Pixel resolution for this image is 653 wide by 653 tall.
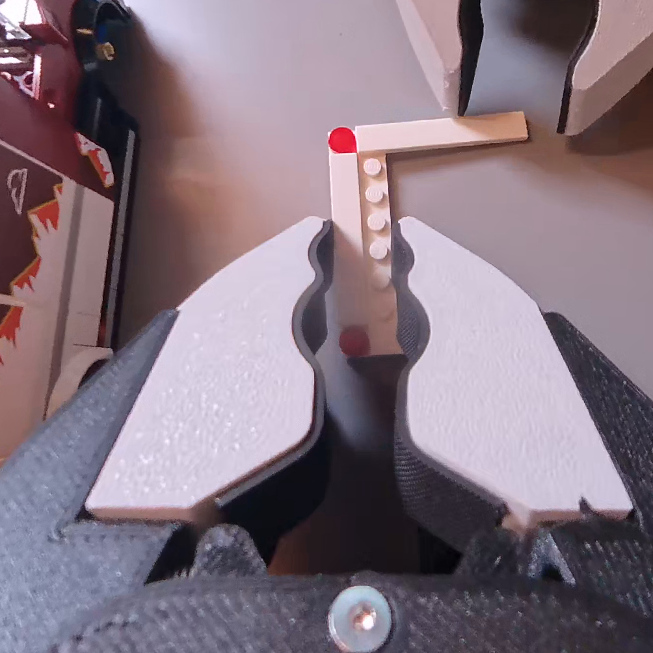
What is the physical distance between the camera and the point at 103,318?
0.487ft

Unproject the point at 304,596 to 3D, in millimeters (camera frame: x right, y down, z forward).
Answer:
(-2, 26, 56)

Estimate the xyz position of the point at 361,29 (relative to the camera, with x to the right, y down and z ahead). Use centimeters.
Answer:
(1.2, -9.3, 15.0)

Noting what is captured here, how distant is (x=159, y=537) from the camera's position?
66 millimetres

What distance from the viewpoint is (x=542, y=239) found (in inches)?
5.39

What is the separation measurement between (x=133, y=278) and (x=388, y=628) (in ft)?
0.419

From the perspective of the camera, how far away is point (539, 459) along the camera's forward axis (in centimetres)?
7.0

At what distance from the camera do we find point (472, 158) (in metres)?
0.142

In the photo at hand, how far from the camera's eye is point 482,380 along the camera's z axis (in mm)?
81

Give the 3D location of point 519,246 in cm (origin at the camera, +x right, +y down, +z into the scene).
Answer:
(5.4, -2.3, 13.8)

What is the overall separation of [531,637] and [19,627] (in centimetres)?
5.0

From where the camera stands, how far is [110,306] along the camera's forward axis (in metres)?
0.151

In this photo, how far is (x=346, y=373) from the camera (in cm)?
14.4

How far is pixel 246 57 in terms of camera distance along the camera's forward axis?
0.512 feet
